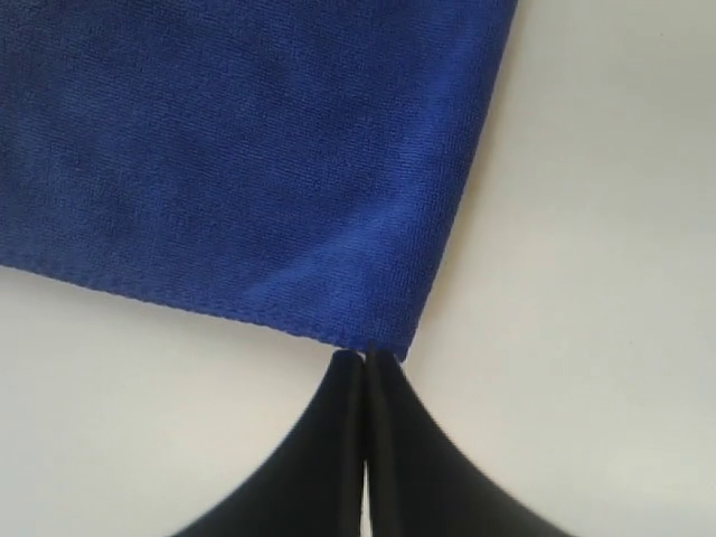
* **additional distance pixel [280, 131] beyond pixel [452, 496]:** 13 centimeters
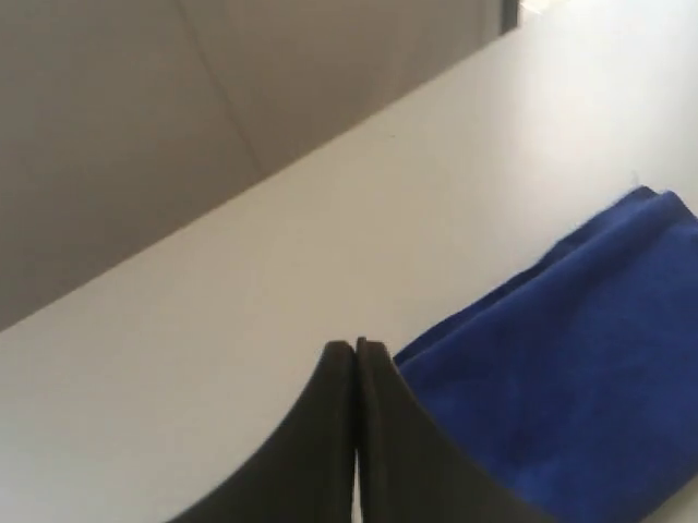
* **additional distance pixel [362, 110] beyond the towel at [567, 360]:** 32 centimeters
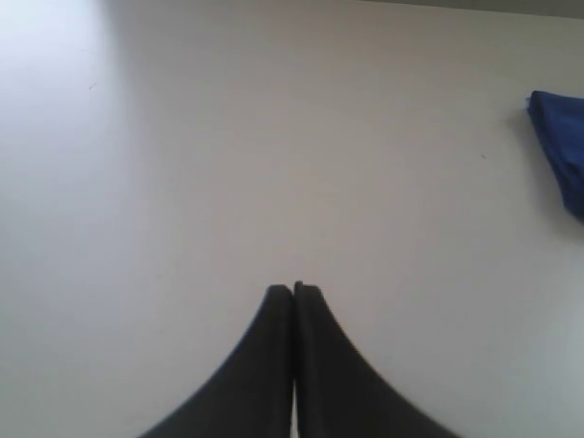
* **additional distance the towel at [567, 162] beyond pixel [342, 360]:** 29 centimeters
